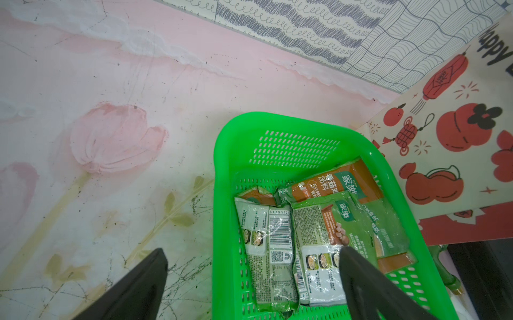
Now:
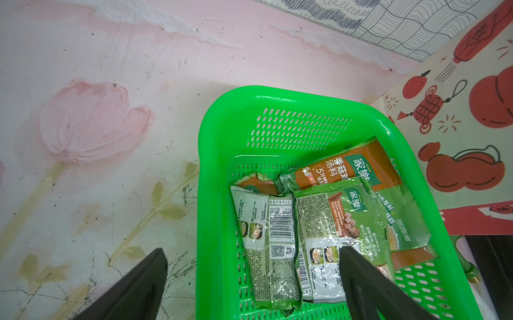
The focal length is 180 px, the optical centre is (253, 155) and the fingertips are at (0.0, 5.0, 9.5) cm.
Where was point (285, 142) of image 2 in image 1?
[283, 160]
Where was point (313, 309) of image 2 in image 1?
[309, 313]
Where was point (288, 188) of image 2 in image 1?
[286, 200]
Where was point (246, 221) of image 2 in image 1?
[248, 229]
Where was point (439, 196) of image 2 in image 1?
[416, 208]
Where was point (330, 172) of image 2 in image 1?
[322, 186]
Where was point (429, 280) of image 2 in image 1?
[411, 284]
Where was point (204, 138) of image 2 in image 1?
[218, 153]
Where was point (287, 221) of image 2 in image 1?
[285, 229]
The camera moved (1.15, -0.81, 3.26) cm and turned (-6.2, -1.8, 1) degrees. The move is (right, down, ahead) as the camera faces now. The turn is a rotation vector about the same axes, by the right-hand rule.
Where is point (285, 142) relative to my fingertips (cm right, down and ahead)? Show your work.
In image 1: (283, 160)
Lens distortion: small
Without the rotation = (283, 160) rotated by (6.2, 1.8, -1) degrees = (289, 140)
Disparity in x = 289 - 285 = 4 px, too small to triangulate
Depth ~ 25.8 cm
Right of the camera = (x - centre x) * depth / focal length = (285 - 253) * 25.8 / 180 = 4.6 cm
Down from the camera = (y - centre y) * depth / focal length = (142 - 155) * 25.8 / 180 = -1.9 cm
From the fingertips = (right, down, depth) - fingertips = (4.6, -1.9, 25.8) - (0.0, 5.0, 9.5) = (4.6, -6.9, 16.3) cm
Between the fingers? no
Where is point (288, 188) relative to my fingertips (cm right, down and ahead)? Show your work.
In image 1: (286, 200)
Lens distortion: small
Without the rotation = (286, 200) rotated by (6.2, 1.8, -1) degrees = (292, 179)
Disparity in y = 179 - 188 = -9 px, too small to triangulate
Depth ~ 22.7 cm
Right of the camera ~ 4.5 cm
Down from the camera ~ 3.8 cm
From the fingertips = (right, down, depth) - fingertips = (4.5, 3.8, 22.7) - (0.0, 5.0, 9.5) = (4.5, -1.2, 13.2) cm
Between the fingers? no
